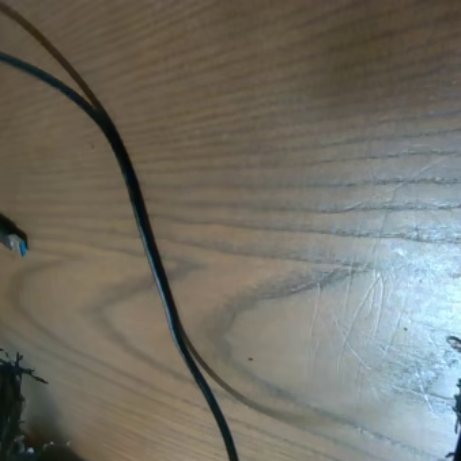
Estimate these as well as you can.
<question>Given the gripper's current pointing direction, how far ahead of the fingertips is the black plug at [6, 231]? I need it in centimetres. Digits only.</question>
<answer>21.7</answer>
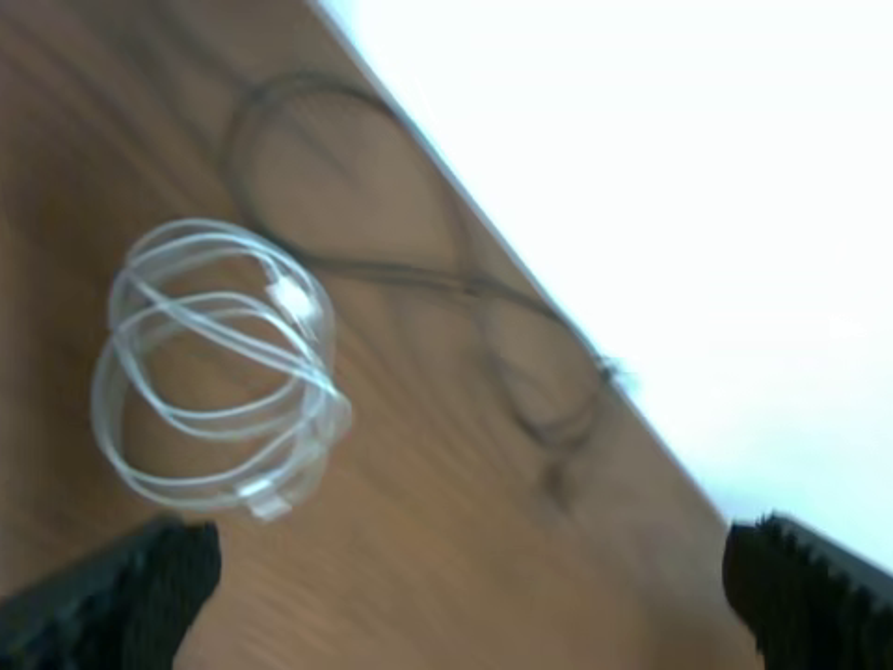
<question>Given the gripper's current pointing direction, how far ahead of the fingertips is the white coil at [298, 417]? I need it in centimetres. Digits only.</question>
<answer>22.1</answer>
